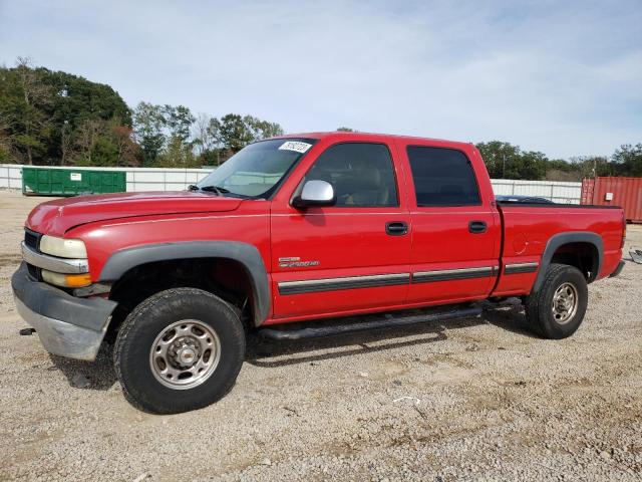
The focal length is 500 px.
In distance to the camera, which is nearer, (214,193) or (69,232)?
(69,232)

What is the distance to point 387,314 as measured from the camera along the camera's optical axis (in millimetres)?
4488

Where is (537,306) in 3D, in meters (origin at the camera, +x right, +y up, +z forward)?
(2.15, -0.65, 4.98)

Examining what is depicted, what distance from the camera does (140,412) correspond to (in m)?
3.31

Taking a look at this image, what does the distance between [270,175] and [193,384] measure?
159 cm

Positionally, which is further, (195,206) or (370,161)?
(370,161)

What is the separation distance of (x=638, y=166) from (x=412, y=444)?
67825 millimetres

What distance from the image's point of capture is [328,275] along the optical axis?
3.69 metres

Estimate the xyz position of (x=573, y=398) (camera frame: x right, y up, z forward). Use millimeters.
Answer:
(1887, -1174, 3750)

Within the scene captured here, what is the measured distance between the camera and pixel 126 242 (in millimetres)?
3008

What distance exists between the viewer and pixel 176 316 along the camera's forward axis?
3.17 m

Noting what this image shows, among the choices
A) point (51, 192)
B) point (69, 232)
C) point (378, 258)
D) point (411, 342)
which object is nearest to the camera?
point (69, 232)

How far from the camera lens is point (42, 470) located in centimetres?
264

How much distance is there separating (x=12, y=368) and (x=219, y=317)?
189cm

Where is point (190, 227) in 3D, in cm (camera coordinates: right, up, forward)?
(-84, 9, 320)

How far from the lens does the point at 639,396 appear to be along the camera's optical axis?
3818 millimetres

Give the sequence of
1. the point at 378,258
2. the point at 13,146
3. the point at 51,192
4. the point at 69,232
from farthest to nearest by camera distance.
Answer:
1. the point at 13,146
2. the point at 51,192
3. the point at 378,258
4. the point at 69,232

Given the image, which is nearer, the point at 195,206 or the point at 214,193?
the point at 195,206

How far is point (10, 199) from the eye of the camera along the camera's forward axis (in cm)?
2820

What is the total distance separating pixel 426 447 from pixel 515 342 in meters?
2.46

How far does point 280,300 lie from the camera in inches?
140

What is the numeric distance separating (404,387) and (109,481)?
2141mm

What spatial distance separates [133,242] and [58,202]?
83 centimetres
